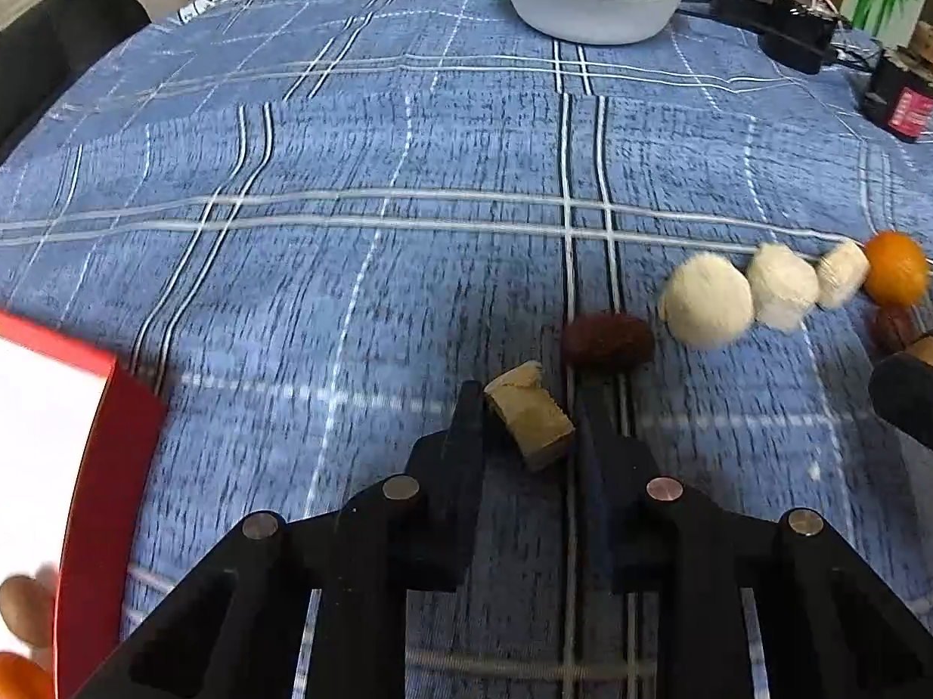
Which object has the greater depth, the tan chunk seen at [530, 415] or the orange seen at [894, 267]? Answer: It's the orange.
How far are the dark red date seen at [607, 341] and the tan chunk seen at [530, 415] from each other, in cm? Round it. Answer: approx 3 centimeters
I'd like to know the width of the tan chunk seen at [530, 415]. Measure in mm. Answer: Probably around 14 millimeters.
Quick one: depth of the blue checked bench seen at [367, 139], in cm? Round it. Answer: I'd estimate 20 centimeters.
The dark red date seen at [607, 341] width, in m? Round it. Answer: Best guess: 0.02 meters.
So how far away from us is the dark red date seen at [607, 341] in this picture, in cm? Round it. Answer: That's 13 centimeters.
